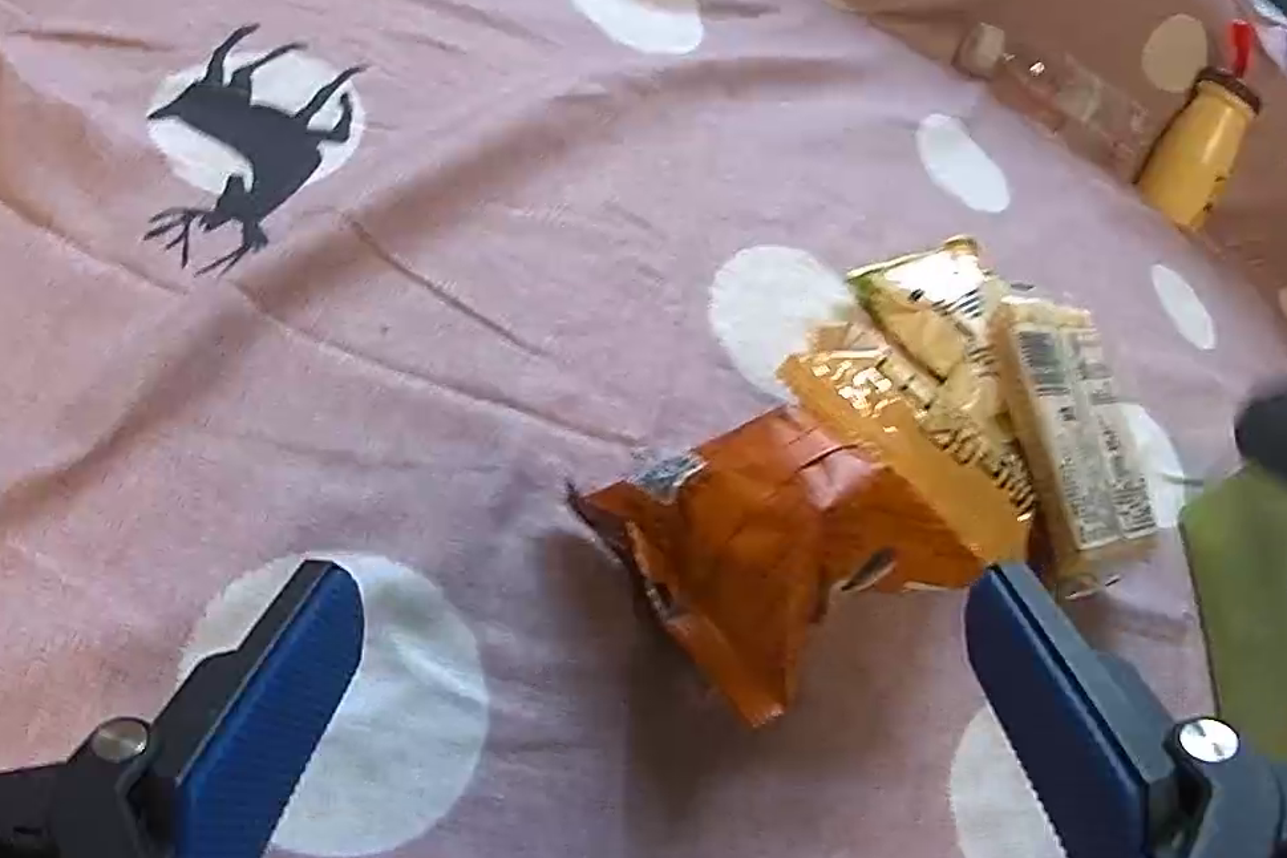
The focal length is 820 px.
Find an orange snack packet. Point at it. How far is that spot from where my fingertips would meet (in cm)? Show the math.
Where the fingertips would meet: pixel (672, 562), depth ≈ 13.1 cm
Orange snack packet: pixel (741, 533), depth ≈ 17.4 cm
Forward = object depth - fingertip depth = 17.4 - 13.1 = 4.3 cm
Right of the fingertips ≈ 1.5 cm
Down from the fingertips ≈ 0.5 cm
Distance = √(forward² + right² + down²) = √(4.3² + 1.5² + 0.5²) = 4.6 cm
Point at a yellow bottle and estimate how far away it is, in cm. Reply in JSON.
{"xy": [1192, 161], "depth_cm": 55.4}
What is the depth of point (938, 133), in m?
0.426
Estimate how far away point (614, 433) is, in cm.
22.6
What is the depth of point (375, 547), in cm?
17.5
